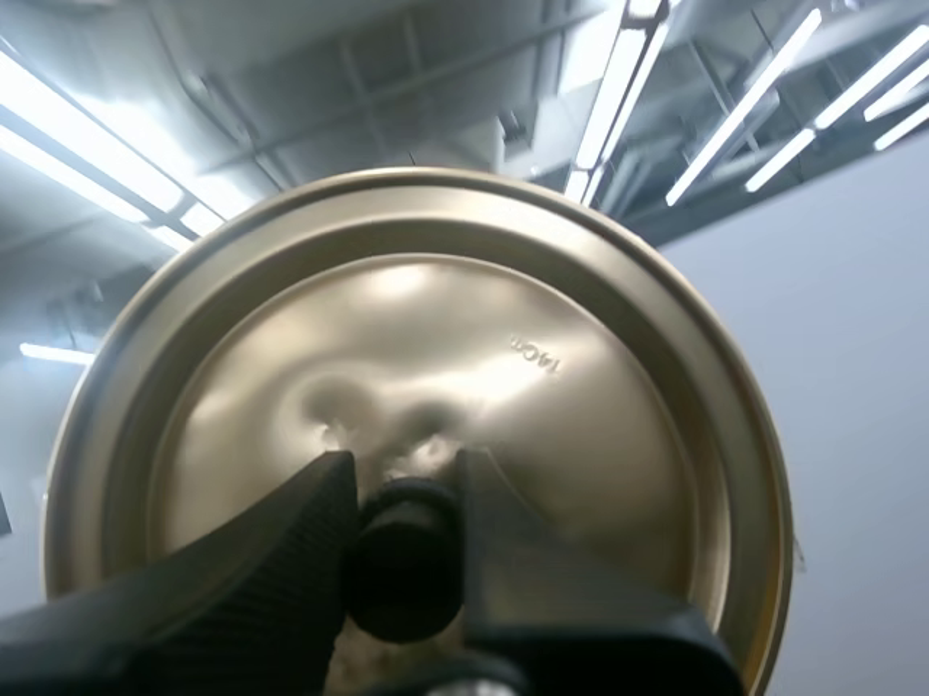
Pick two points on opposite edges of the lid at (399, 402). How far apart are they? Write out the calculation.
Actual size ≈ 16.9 cm
Edge pixels: (96, 362), (778, 452)
Size in the image = √((778 − 96)² + (452 − 362)²) = 688 px
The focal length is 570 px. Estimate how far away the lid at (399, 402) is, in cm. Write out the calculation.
Depth = focal length × actual size / size in the image = 570 × 16.9 / 688 = 14.0 cm
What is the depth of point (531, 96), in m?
2.513
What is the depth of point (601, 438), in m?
0.142
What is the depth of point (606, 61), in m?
2.285
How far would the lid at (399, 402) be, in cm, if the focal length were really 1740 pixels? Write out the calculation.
Depth = focal length × actual size / size in the image = 1740 × 16.9 / 688 = 42.7 cm
